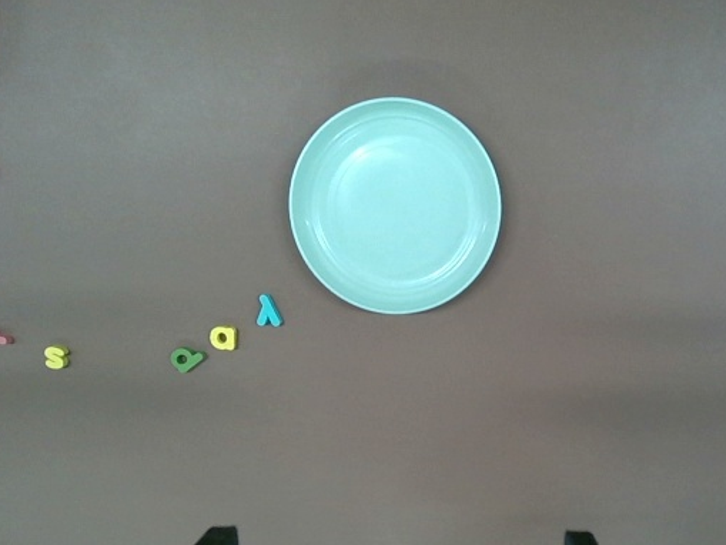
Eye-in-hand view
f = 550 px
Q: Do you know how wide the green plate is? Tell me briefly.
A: Around 20.0 cm, I'd say.
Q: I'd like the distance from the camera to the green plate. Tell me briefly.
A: Maybe 53.4 cm.
